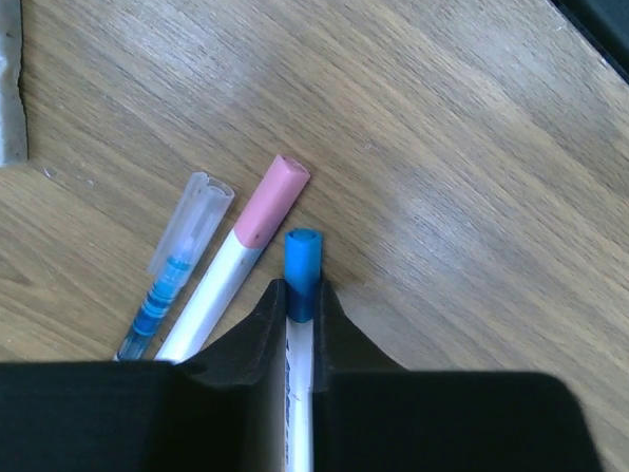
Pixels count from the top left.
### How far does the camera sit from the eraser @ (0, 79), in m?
I'd say 0.12 meters.

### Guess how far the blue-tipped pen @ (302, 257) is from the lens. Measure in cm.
13 centimeters, roughly.

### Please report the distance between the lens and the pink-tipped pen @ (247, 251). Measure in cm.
Approximately 14 centimeters.

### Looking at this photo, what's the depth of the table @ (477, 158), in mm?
It's 130 millimeters away.

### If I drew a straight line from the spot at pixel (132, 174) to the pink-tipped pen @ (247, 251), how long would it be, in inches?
2 inches or so.

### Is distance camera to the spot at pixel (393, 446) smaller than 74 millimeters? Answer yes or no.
Yes.

